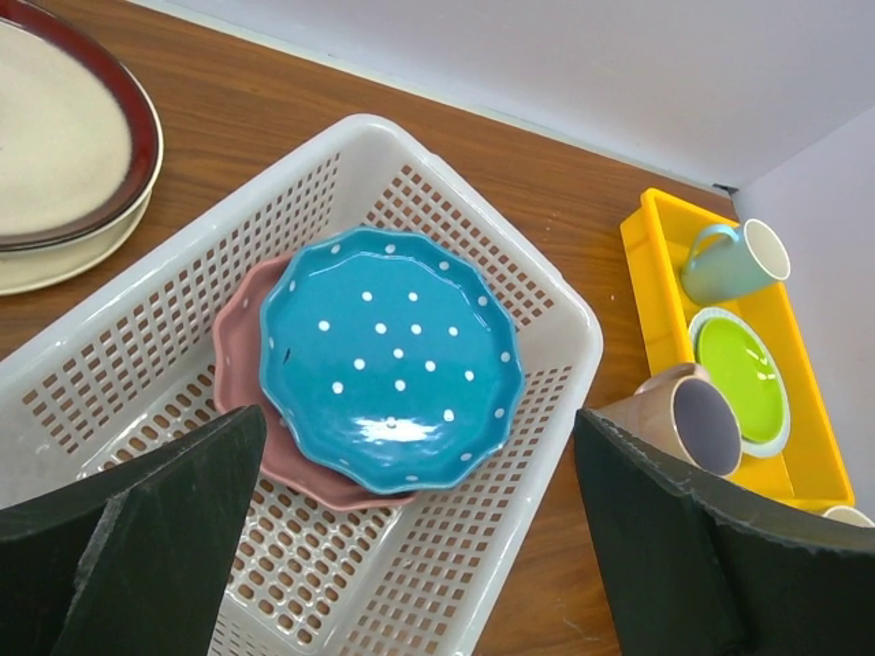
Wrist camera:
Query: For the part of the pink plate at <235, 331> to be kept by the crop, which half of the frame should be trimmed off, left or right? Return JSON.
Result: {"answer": "right"}
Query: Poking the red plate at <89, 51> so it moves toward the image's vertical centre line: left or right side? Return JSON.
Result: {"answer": "left"}
